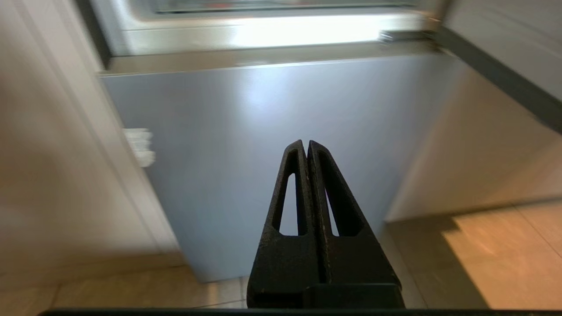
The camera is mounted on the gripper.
Is it more than 200 cm from the camera to the surface at (480,249)?
nope
Which is nearer in depth, the surface at (253,197) or the surface at (383,33)?
surface at (383,33)
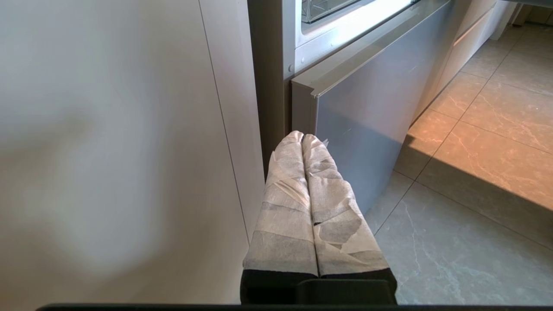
Is it more than 17 cm from the camera to the surface at (56,121)?
yep
Which is nearer in depth, the surface at (206,229) or the surface at (124,84)?
surface at (124,84)
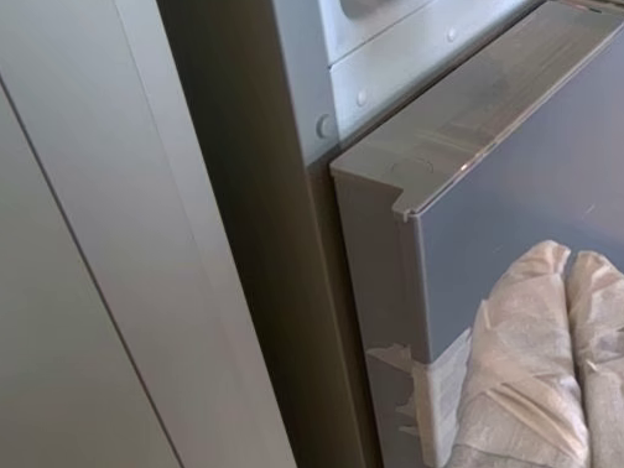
Is it more than 10 cm from the camera to the surface at (45,415)?
yep
Which is nearer in depth, the surface at (108,40) or the surface at (219,292)?
surface at (108,40)
